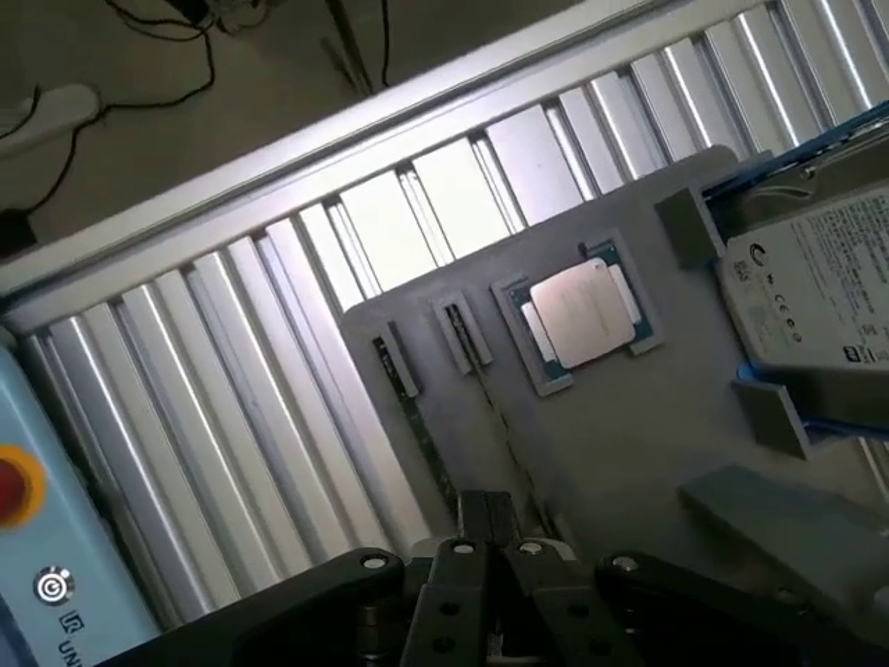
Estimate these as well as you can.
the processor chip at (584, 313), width ~3.7 cm
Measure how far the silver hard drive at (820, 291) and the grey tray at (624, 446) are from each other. ~10.9 cm
